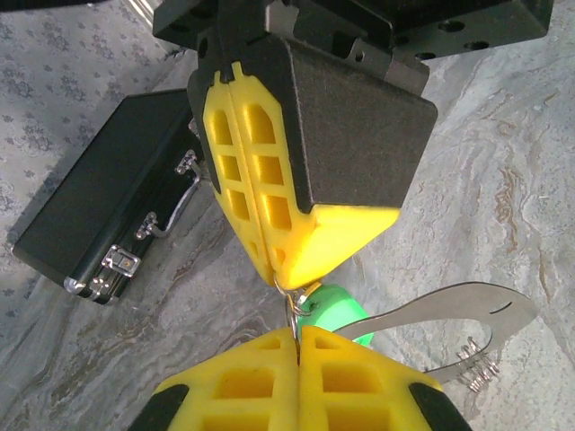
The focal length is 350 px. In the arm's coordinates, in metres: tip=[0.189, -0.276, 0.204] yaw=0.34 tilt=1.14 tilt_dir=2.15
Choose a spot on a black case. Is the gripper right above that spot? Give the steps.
Black case: pixel (122, 197)
Going straight down, the gripper lands at: (429, 423)
Offset right in the image ≈ -0.280 m
Offset up in the image ≈ 0.234 m
Image right, in the arm's axes = (cos(yaw), sin(yaw)) = (cos(0.34), sin(0.34)) = (0.943, 0.333)
Image up, in the arm's axes = (-sin(yaw), cos(yaw)) = (-0.333, 0.943)
Move = offset right × image right + offset up × image up = -0.280 × (0.943, 0.333) + 0.234 × (-0.333, 0.943) = (-0.342, 0.127) m
New position = tip + move = (0.189, -0.276) + (-0.342, 0.127) = (-0.153, -0.149) m
Distance to move = √((-0.342)² + 0.127²) = 0.365 m
Lined up (within 0.02 m)? 0.365 ≥ 0.02, so no
